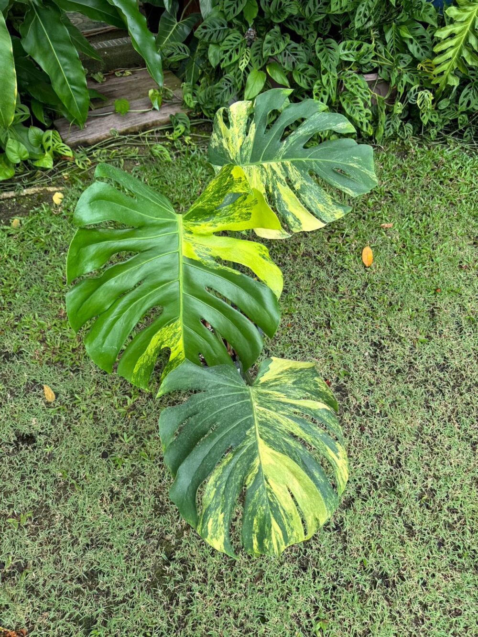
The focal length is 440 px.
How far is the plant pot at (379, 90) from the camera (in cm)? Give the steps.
Edge pixels: (364, 74), (390, 103)
Real span: about 21.6 cm
Span in pixels = sqrt((390 - 364)^2 + (103 - 74)^2) = 39 px
Distance from the camera = focal length * real span / span in pixels = 440 * 21.6 / 39 = 243.7 cm
